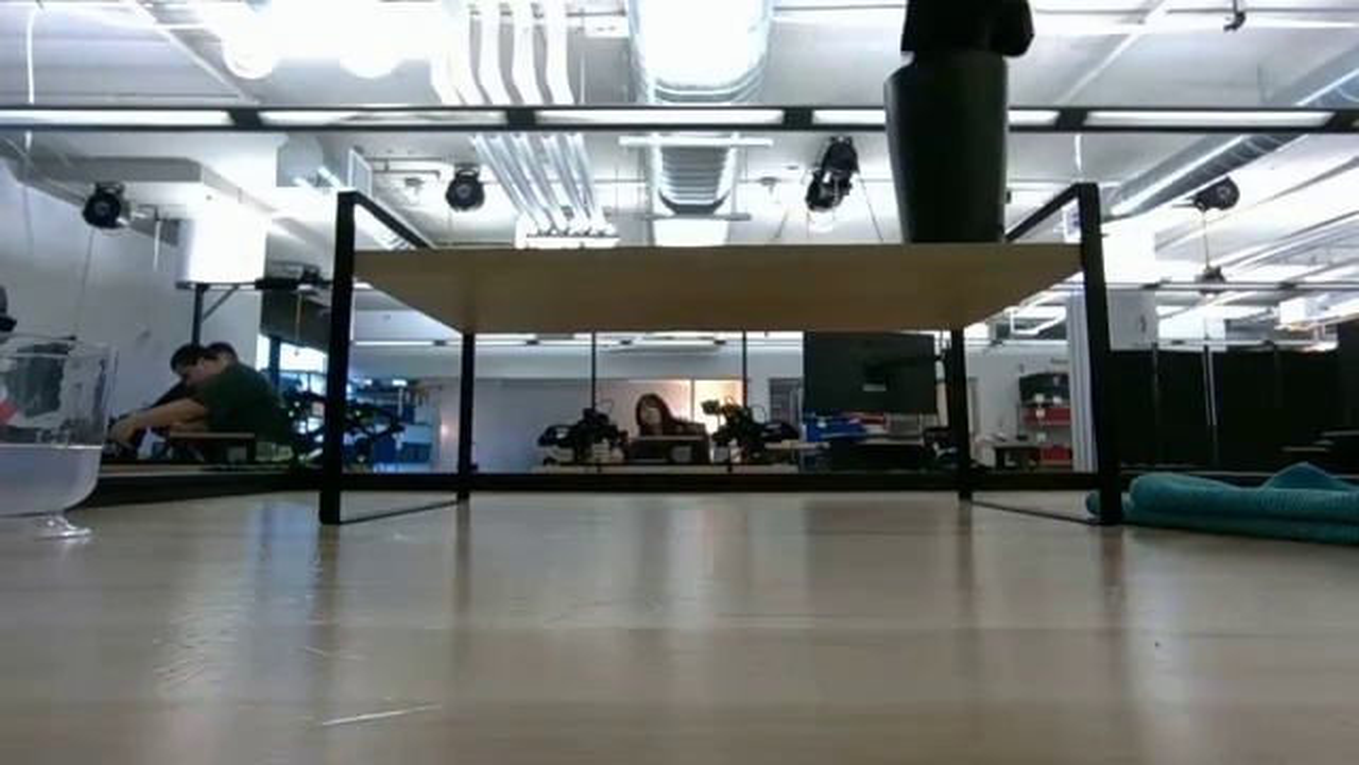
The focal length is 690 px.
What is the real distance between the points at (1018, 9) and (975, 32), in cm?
5.1
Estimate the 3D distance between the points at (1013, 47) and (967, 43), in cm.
3.7
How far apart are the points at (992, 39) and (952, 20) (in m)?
0.087
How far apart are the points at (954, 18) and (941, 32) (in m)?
0.013
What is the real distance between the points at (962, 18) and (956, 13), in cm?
0.7
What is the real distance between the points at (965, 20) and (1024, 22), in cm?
7.0
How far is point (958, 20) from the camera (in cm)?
45.1
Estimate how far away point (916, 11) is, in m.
0.437
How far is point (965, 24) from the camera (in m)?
0.454
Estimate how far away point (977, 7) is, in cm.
45.0
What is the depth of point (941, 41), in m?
0.451
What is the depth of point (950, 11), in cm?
45.8
